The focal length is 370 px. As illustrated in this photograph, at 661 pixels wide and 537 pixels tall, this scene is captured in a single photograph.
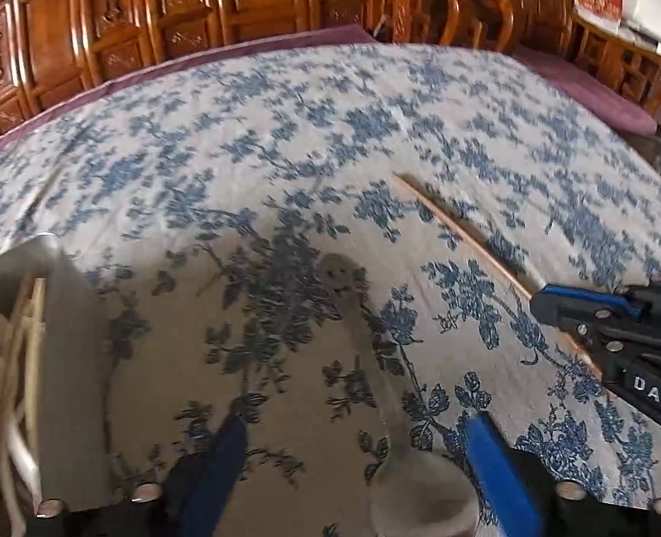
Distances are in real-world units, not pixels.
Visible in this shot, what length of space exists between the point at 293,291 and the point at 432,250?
85 mm

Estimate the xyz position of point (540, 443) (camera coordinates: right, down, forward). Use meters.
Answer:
(0.097, 0.078, 0.135)

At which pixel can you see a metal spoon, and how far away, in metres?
(420, 496), 0.123 metres

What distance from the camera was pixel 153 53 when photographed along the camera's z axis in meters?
0.91

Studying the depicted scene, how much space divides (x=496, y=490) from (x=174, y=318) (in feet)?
0.56

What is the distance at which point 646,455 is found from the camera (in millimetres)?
120

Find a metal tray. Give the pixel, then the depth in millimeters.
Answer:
[80,336], 151 millimeters

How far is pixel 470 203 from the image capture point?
242mm

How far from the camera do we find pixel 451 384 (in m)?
0.16

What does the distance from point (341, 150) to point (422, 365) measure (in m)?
0.19

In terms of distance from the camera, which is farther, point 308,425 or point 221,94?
point 221,94

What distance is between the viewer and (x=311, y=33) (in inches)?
37.07

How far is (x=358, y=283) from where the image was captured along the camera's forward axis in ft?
0.65

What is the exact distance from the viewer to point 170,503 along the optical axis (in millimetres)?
65

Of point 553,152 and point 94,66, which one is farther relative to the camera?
point 94,66

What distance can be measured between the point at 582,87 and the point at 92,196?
1.10m

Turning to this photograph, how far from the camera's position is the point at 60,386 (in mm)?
119

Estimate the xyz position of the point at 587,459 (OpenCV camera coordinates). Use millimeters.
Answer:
(123, 88, 126)

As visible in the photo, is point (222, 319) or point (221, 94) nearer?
point (222, 319)
